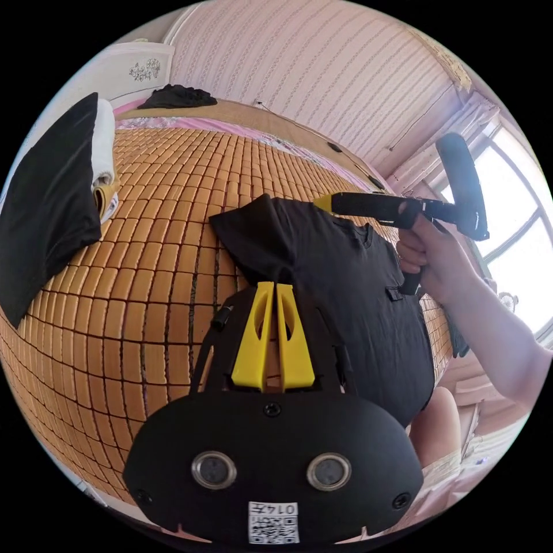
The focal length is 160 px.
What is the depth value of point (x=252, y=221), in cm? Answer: 23.7
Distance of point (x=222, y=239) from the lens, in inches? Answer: 8.8
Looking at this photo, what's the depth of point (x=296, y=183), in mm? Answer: 409
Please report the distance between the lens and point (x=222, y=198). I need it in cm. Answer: 25.9
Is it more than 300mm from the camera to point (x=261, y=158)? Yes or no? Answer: Yes.
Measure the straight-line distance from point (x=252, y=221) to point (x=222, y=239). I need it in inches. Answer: 2.1
